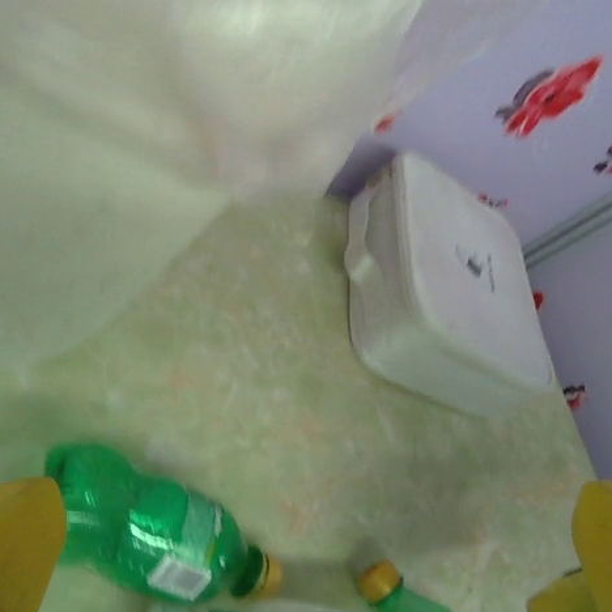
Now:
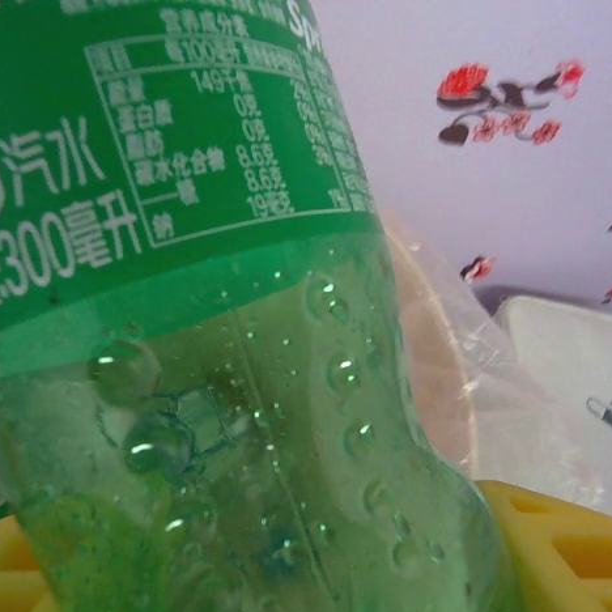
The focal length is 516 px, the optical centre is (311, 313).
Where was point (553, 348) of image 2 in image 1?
[435, 201]
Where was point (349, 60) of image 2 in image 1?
out of view
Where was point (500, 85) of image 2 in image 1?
out of view
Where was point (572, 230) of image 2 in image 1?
[468, 100]
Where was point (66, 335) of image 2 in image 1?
out of view
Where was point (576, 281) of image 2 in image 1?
[456, 172]
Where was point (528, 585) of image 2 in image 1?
out of view
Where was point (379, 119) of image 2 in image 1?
out of view
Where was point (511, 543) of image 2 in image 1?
out of view
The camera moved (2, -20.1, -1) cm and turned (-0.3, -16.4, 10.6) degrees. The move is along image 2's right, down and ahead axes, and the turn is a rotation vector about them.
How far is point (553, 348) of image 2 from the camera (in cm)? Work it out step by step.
Match in image 1: (435, 201)
Lens distortion: small
With the camera's turn undone = (435, 201) rotated by (0.3, 16.4, -10.6) degrees = (580, 147)
Parallax in y = 147 − 348 = -201 px
Pixels from centre = 147 − 313 = -166 px
Depth = (focal length × move down − pixels from centre × move ahead) ÷ parallax = (516 × (-20.1) − (-166) × (-1)) ÷ (-201) = (-10371.6 − 166) ÷ (-201) = -10537.6 ÷ (-201) = 52.4 cm
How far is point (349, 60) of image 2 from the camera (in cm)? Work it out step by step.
Match in image 1: out of view, so can't triangulate
Depth ≈ 31.2 cm
